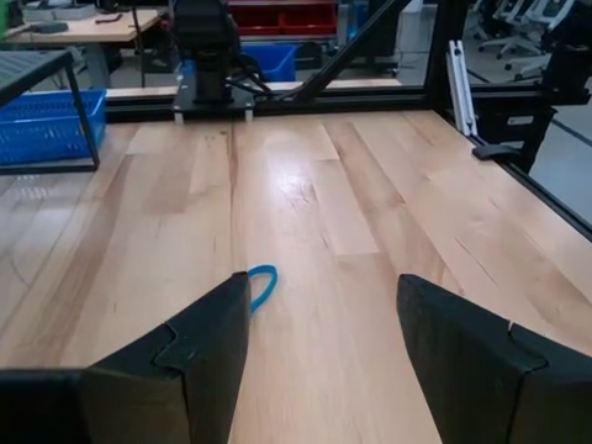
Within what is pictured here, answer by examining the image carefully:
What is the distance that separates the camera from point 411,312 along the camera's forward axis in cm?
9.6

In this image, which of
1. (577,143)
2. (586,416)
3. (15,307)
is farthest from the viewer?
(577,143)

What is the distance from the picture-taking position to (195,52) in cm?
58.1

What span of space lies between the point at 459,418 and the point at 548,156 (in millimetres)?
2898

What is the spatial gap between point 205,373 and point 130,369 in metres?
0.01

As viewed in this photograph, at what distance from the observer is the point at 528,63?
367.0 centimetres

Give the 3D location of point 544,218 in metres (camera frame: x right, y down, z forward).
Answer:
(0.252, -0.003, 0.406)

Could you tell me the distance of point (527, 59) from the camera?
3.71 m

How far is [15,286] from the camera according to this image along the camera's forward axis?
32.0 centimetres

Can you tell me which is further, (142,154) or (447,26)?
(447,26)

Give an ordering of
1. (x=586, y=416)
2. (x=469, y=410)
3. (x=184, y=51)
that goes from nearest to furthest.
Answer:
1. (x=586, y=416)
2. (x=469, y=410)
3. (x=184, y=51)

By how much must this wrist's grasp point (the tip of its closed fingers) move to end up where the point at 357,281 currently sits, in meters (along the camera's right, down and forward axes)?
(0.041, 0.029, 0.218)

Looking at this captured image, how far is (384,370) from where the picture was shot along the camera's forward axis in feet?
0.85

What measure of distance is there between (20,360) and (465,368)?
0.970 feet

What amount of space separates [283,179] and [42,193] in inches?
10.72

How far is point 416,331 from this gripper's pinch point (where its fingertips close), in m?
0.03

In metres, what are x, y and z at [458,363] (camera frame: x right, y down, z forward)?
(0.031, 0.027, 0.076)

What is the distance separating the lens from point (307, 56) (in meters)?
3.45

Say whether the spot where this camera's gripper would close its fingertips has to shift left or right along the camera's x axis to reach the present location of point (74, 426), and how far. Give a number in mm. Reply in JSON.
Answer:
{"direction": "left", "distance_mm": 28}

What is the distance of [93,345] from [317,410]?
0.16m

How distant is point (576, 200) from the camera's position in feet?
6.76

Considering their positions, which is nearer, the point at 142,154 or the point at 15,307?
the point at 15,307

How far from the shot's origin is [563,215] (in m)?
0.41

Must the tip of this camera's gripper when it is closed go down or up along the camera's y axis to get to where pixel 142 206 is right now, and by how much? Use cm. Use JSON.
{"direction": "up", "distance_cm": 3.6}

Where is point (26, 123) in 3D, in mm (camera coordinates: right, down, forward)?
(-318, -115, 463)

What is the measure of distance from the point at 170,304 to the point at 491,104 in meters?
0.62

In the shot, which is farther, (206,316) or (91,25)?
(91,25)
